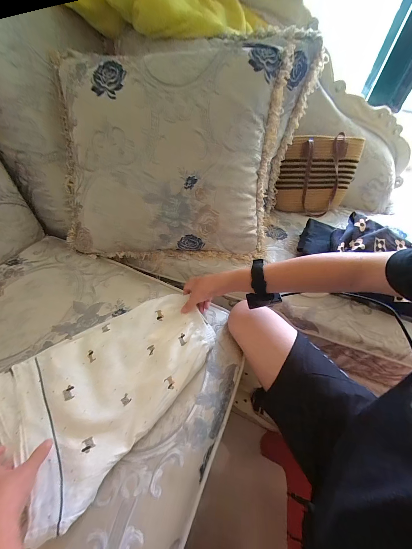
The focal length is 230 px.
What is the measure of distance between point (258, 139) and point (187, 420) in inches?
25.02

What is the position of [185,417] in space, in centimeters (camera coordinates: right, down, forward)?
(-3.8, 26.1, 42.4)

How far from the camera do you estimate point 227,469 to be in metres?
0.732

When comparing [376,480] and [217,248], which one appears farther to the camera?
[217,248]

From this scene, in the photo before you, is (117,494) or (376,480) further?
(117,494)

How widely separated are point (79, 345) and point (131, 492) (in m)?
0.270

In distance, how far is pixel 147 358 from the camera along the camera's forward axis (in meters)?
0.481

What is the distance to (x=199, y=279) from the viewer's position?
0.481 meters

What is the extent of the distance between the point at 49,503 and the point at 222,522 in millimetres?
547

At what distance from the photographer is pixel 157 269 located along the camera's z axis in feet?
2.318

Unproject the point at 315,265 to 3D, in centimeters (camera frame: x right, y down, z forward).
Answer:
(18.9, -1.5, 40.3)

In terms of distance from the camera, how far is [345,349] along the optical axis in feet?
1.991

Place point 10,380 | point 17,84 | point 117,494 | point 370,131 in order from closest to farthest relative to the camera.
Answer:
point 117,494 < point 10,380 < point 17,84 < point 370,131

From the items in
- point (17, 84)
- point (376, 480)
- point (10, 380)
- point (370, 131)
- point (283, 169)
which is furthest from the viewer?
point (370, 131)

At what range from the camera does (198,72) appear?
488 millimetres

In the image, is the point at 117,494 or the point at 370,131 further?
the point at 370,131

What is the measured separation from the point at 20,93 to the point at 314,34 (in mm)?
736

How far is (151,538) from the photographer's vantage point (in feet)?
1.078

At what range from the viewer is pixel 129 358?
0.472 metres

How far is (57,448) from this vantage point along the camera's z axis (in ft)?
1.217

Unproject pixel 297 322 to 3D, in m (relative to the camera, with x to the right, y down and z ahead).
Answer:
(0.239, 0.125, 0.611)

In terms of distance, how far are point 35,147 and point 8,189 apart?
0.421ft

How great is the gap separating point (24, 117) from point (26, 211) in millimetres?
231
